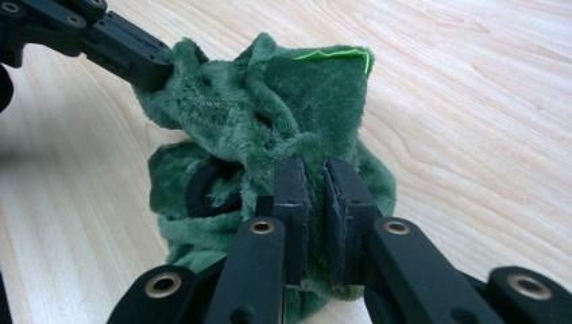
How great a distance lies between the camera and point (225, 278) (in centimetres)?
5.4

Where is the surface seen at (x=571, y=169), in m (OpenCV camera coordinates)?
(0.177, 0.005, 0.181)

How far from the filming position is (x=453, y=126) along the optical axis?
20.9 cm

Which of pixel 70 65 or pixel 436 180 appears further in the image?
pixel 70 65

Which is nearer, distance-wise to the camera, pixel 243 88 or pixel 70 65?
pixel 243 88

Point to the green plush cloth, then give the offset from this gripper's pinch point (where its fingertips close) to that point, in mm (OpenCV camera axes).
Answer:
[270,115], offset (-15, -25, 6)

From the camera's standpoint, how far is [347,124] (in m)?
0.106

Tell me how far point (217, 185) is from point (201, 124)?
3.5cm

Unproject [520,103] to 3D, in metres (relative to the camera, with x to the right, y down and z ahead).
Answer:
(0.172, -0.043, 0.214)

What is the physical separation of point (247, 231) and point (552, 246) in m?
0.179

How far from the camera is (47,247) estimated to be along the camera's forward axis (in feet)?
0.640

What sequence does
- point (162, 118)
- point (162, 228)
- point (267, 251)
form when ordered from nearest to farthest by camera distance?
point (267, 251)
point (162, 228)
point (162, 118)

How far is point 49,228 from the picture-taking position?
0.668ft

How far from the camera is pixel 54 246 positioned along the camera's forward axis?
195 mm

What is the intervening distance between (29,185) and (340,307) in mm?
249

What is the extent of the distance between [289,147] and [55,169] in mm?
231

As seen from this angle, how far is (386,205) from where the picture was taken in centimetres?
14.2

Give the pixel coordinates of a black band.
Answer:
(203, 192)

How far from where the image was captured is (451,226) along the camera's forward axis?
17.0 centimetres
